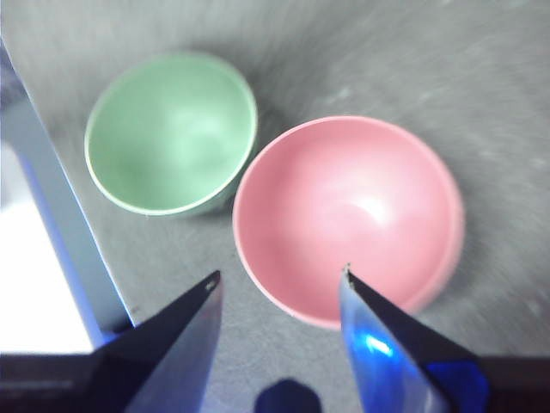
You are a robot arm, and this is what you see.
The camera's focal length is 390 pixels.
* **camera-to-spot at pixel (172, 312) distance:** 9.2cm
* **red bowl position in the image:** (348, 214)
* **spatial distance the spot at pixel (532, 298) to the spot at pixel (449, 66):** 22.3cm
